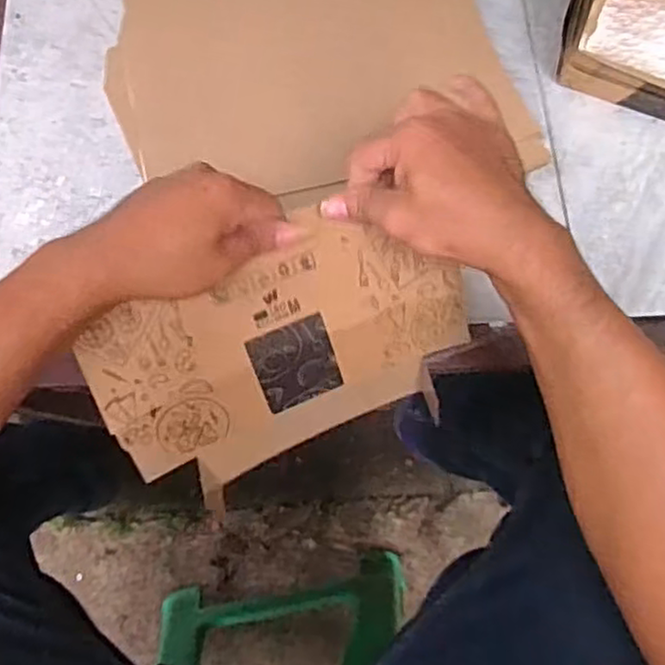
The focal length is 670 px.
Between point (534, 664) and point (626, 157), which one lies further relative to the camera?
point (626, 157)

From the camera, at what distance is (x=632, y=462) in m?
0.376

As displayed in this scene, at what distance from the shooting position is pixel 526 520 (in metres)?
0.528

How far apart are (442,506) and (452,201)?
33.14 inches

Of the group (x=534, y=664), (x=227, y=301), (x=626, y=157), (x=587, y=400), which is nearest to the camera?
(x=587, y=400)

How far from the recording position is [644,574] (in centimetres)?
38.2

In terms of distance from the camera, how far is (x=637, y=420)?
37.5cm

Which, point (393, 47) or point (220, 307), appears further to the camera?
point (393, 47)

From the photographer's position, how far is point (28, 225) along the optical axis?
0.545 meters

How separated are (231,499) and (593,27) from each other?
34.30 inches

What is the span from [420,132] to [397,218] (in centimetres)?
5.2

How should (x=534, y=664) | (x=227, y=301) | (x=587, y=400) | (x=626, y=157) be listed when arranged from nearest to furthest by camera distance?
(x=587, y=400) → (x=227, y=301) → (x=534, y=664) → (x=626, y=157)

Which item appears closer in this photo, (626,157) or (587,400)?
(587,400)

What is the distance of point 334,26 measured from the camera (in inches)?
23.44

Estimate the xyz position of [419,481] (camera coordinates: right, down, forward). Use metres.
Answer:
(0.134, 0.220, 1.137)

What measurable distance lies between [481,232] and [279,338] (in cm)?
15.9

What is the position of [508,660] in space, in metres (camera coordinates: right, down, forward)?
(0.118, 0.213, 0.520)

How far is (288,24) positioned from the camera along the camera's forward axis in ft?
1.935

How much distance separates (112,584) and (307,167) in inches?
31.88

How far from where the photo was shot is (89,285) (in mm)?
361

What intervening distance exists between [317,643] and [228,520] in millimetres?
215

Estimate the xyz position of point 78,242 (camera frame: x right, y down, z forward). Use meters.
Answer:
(-0.142, -0.052, 0.369)

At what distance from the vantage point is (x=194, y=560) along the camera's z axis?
113.6 centimetres
